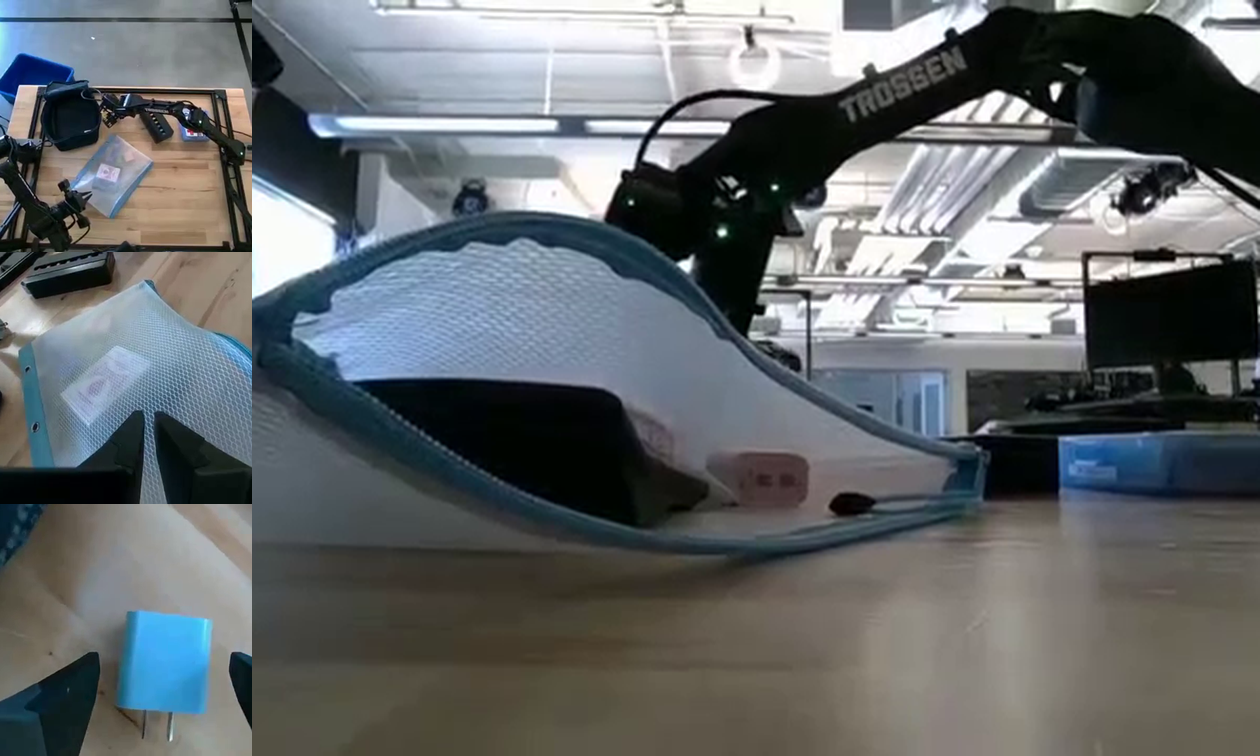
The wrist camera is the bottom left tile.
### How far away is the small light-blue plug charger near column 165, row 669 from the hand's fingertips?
0.7 centimeters

